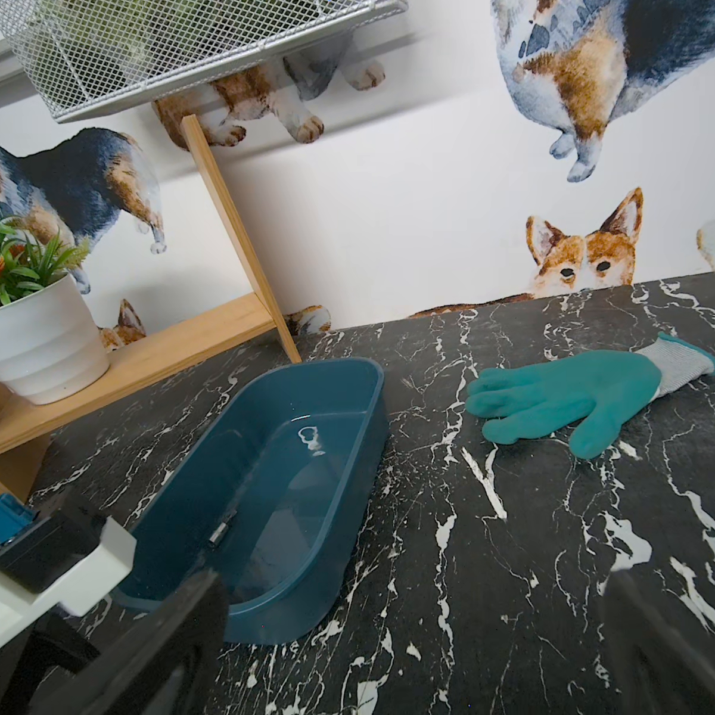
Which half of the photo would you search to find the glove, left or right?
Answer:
right
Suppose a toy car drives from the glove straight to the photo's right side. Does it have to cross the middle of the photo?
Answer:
no
